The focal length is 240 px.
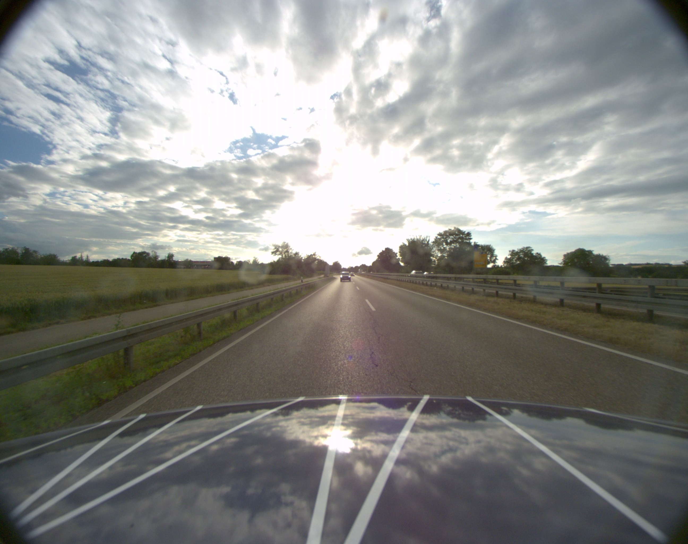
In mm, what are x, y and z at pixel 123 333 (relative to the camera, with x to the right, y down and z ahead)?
(-8080, 2151, 8802)

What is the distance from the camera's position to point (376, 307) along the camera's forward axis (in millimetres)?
10895

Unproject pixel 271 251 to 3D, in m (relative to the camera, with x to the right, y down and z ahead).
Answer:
(-23.88, -7.41, 77.84)

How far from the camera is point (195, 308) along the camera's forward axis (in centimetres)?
1479

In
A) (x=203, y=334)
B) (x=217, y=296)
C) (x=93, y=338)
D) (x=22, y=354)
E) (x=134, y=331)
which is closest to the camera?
(x=203, y=334)

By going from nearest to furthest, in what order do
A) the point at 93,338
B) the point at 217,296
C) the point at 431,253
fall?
1. the point at 93,338
2. the point at 217,296
3. the point at 431,253

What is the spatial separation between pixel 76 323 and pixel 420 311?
14486 millimetres

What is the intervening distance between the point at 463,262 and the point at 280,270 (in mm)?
41929

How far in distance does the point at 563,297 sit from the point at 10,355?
57.7 feet

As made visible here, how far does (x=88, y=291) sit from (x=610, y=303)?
24722 mm

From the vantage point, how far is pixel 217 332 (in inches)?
281

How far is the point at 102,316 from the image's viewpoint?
11464 millimetres

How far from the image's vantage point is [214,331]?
7.45m

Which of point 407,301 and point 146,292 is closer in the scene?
point 407,301

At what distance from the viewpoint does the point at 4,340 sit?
26.2ft

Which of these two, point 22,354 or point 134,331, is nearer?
point 22,354

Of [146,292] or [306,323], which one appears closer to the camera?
[306,323]

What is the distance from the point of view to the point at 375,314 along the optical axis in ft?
30.1

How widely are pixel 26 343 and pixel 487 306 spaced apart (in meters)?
16.1

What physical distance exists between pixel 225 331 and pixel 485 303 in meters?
10.7

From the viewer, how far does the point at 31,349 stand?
23.9ft

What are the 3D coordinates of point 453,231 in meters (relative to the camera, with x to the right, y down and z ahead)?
(21.10, -8.46, 47.11)

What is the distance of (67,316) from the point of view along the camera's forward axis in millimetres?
10766
